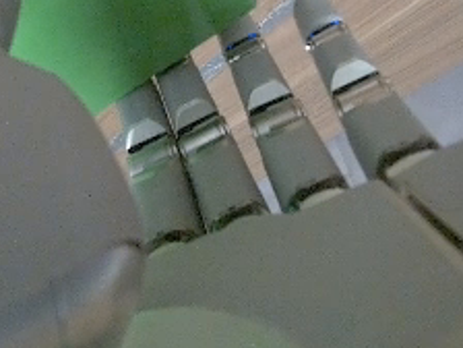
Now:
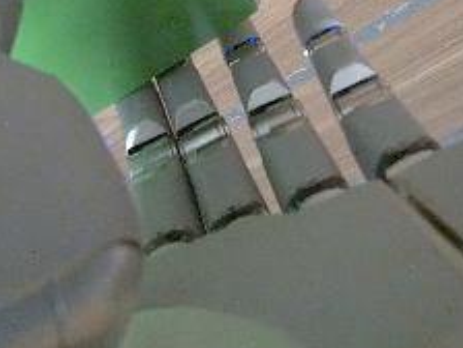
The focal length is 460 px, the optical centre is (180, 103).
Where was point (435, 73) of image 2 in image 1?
[428, 0]
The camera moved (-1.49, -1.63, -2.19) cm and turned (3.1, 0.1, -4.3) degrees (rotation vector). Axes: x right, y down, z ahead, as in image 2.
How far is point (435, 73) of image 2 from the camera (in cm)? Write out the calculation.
In image 1: (428, 0)
Lens distortion: small, but non-square pixels can throw off triangulation
Estimated depth ~ 37.5 cm
